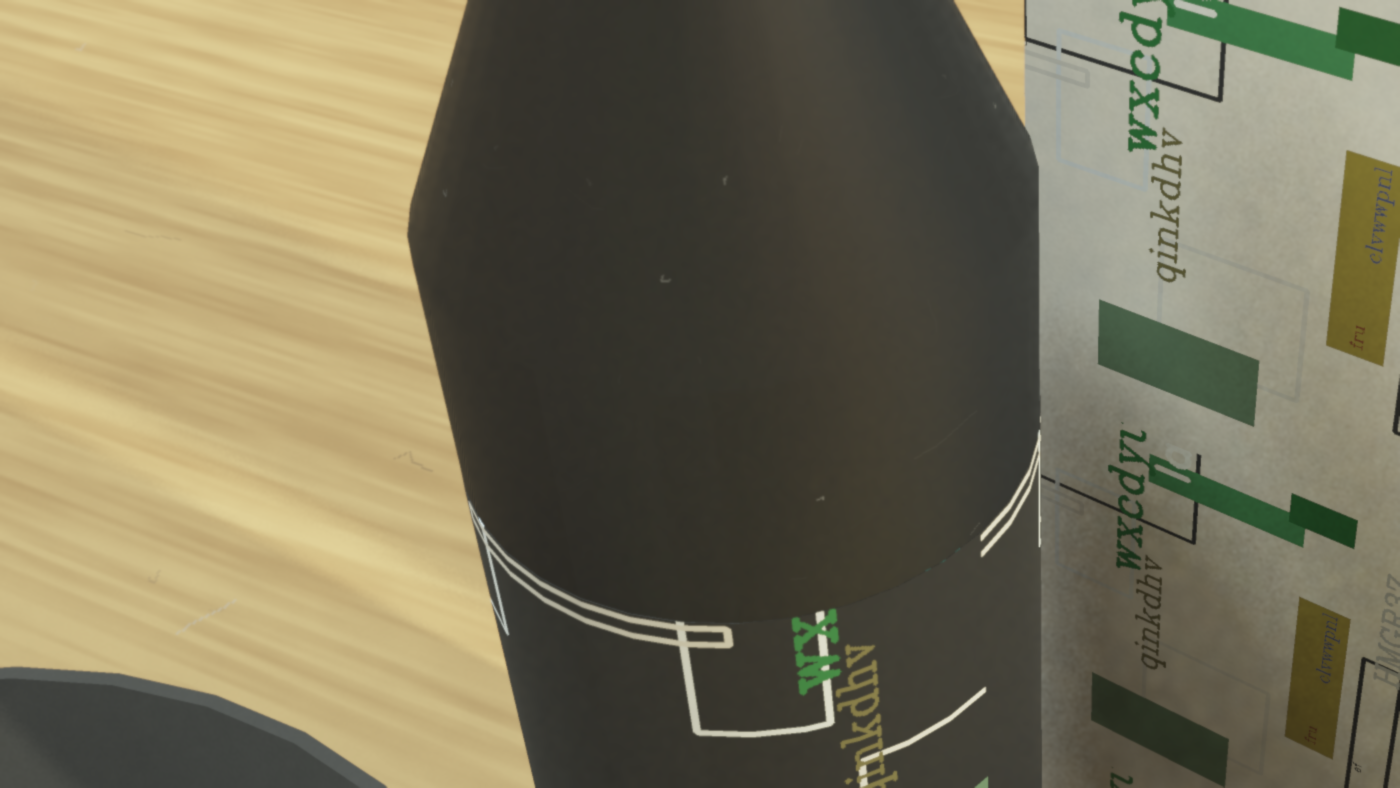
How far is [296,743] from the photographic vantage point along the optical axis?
0.391 meters

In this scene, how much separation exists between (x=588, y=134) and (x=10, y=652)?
0.981 feet

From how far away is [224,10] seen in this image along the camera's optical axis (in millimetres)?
688

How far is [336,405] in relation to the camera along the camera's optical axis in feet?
1.751

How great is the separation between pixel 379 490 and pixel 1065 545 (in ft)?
0.679

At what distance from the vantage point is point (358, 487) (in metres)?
0.510

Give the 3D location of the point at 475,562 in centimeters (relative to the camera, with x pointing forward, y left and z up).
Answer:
(48.7, 5.0, -3.7)

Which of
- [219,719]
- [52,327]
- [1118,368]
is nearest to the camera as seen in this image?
[1118,368]

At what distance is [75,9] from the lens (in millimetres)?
698

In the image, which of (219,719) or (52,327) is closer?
(219,719)

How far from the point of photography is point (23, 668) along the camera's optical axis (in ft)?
1.355

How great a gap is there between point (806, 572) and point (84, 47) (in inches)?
19.23

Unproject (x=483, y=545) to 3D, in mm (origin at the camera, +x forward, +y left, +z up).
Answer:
(281, 28, -19)

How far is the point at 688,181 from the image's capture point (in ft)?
0.749

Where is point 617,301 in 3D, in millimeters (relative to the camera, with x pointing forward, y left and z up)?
(234, 9, 10)

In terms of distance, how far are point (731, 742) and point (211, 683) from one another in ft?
0.733

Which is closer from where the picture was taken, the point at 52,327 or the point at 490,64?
the point at 490,64

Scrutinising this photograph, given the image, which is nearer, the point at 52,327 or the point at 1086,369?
the point at 1086,369

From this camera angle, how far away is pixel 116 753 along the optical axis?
1.344ft

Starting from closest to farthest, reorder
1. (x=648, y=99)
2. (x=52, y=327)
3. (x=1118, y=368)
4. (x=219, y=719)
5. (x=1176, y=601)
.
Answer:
(x=648, y=99), (x=1118, y=368), (x=1176, y=601), (x=219, y=719), (x=52, y=327)

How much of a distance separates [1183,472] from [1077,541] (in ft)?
0.098

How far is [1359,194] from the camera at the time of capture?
0.894ft

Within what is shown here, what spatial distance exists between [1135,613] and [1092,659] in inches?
0.68
